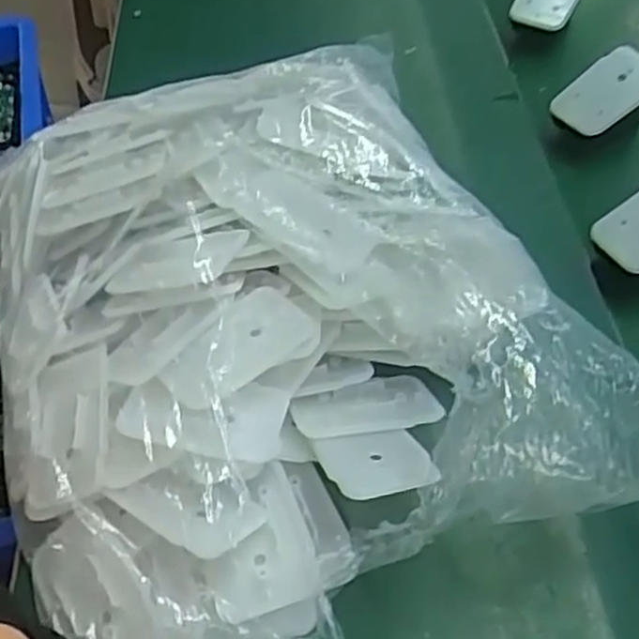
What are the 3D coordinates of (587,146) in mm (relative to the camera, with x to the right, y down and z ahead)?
(169, -109, 481)

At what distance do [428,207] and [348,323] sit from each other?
0.070 meters

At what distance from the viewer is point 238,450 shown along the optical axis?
0.305m

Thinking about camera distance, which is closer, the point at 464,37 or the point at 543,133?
the point at 543,133

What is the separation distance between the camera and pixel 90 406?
1.061 feet

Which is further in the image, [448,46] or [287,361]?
[448,46]

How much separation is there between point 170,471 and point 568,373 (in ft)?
0.534

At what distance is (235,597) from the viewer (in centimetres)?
29.1

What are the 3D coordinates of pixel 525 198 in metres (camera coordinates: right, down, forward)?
(0.140, -0.082, 0.513)

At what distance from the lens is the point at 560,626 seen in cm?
29.3

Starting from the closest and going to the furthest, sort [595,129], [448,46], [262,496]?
1. [262,496]
2. [595,129]
3. [448,46]

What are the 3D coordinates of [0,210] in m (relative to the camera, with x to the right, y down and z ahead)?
(-0.177, -0.060, 0.412)

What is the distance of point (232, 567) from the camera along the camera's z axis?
0.982 feet

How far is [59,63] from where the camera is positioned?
149.8 cm

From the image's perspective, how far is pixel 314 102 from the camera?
1.311 ft

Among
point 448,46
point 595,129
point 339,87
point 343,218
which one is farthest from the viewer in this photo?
point 448,46

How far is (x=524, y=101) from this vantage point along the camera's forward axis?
1.666 ft

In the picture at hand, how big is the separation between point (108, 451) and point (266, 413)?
0.070 metres

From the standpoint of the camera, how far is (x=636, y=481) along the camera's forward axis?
28.3cm

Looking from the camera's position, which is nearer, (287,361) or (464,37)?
(287,361)

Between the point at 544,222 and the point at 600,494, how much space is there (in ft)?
0.888

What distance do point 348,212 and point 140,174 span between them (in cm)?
11.0

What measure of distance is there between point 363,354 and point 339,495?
0.266 ft
